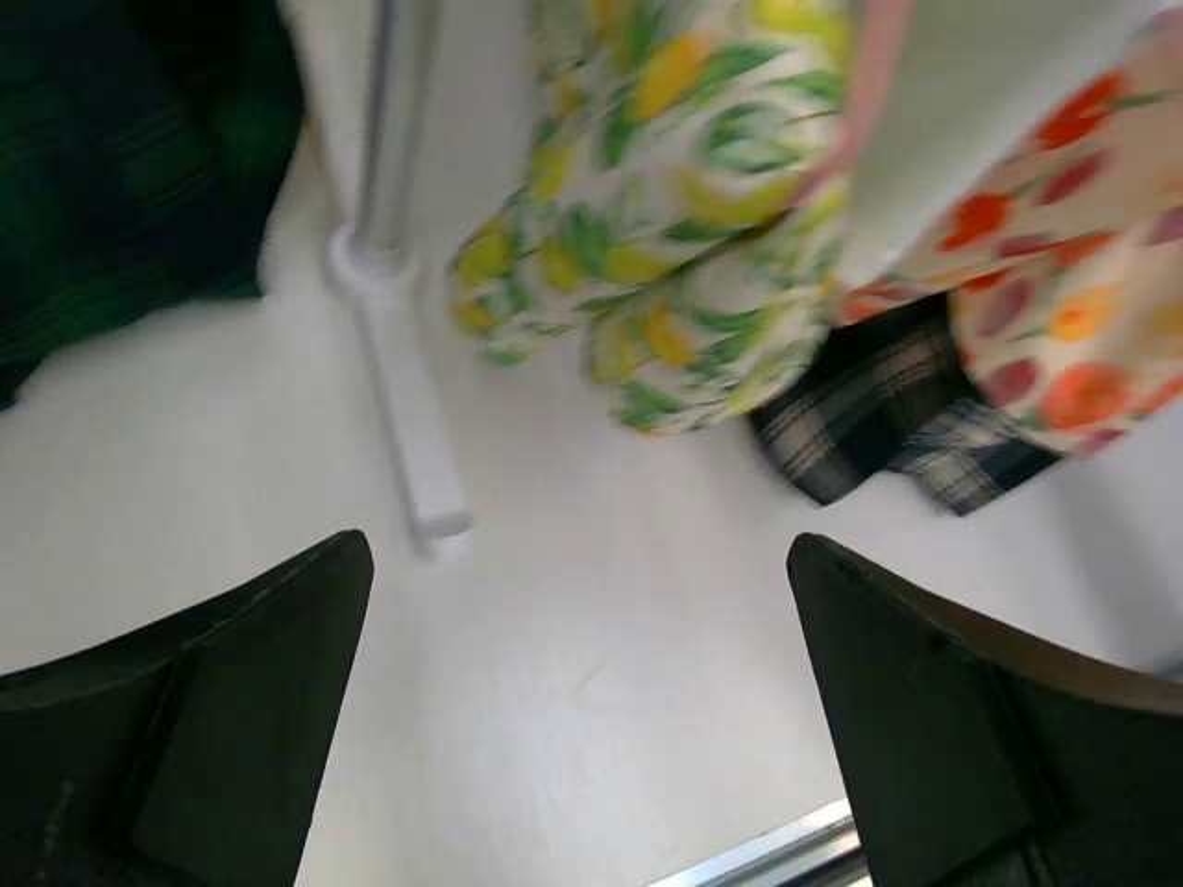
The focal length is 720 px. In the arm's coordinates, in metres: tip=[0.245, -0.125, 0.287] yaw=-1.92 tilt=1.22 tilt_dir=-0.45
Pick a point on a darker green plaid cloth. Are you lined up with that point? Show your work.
Darker green plaid cloth: pixel (154, 111)
Going straight down, the gripper lands at: (450, 643)
Offset right in the picture ≈ -0.156 m
Offset up in the picture ≈ 0.207 m
Picture right, in the arm's axes = (cos(yaw), sin(yaw)) = (cos(-1.92), sin(-1.92)) = (-0.342, -0.940)
Picture up, in the arm's axes = (-sin(yaw), cos(yaw)) = (0.940, -0.342)
Move = offset right × picture right + offset up × picture up = -0.156 × (-0.342, -0.940) + 0.207 × (0.940, -0.342) = (0.248, 0.076) m
Target = tip + move = (0.245, -0.125) + (0.248, 0.076) = (0.493, -0.049) m
Length of the move = √(0.248² + 0.076²) = 0.259 m
Lined up (within 0.02 m)? 0.259 ≥ 0.02, so no
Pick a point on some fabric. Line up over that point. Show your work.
Fabric: pixel (884, 401)
Going straight down, the gripper lands at: (450, 643)
Offset right in the picture ≈ 0.236 m
Offset up in the picture ≈ 0.139 m
Picture right, in the arm's axes = (cos(yaw), sin(yaw)) = (cos(-1.92), sin(-1.92)) = (-0.342, -0.940)
Picture up, in the arm's axes = (-sin(yaw), cos(yaw)) = (0.940, -0.342)
Move = offset right × picture right + offset up × picture up = 0.236 × (-0.342, -0.940) + 0.139 × (0.940, -0.342) = (0.050, -0.269) m
Target = tip + move = (0.245, -0.125) + (0.050, -0.269) = (0.295, -0.394) m
Length of the move = √(0.050² + (-0.269)²) = 0.274 m
Lined up before the move (within 0.02 m)? 0.274 ≥ 0.02, so no
